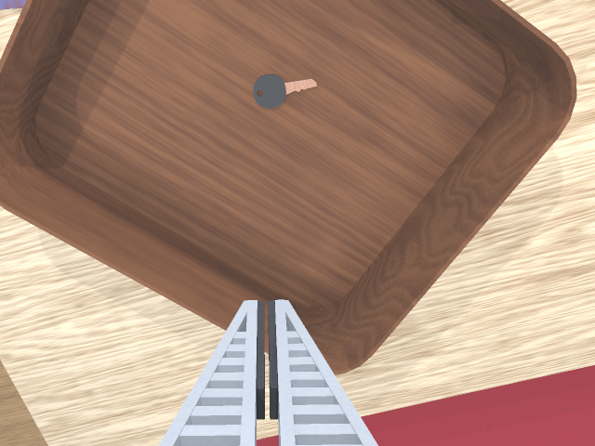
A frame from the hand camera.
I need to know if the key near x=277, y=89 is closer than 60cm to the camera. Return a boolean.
true
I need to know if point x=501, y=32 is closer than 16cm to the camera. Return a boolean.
false
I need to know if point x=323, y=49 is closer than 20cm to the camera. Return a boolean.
false
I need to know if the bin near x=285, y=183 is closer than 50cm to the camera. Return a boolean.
true
